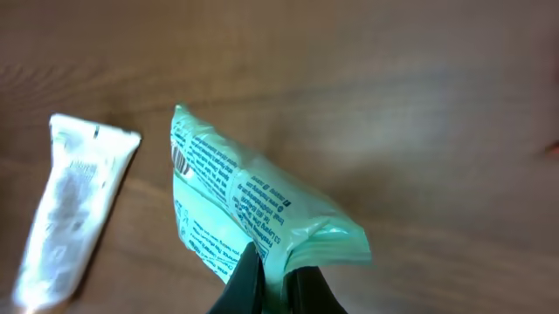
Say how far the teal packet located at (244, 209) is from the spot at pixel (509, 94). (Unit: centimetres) 21.4
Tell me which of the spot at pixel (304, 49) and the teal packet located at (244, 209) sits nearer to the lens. teal packet located at (244, 209)
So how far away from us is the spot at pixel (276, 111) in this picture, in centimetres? 25.1
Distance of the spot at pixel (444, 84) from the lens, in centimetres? 21.1
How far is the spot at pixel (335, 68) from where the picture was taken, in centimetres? 23.7
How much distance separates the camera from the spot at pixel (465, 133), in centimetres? 20.5
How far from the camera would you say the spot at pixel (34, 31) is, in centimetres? 35.9
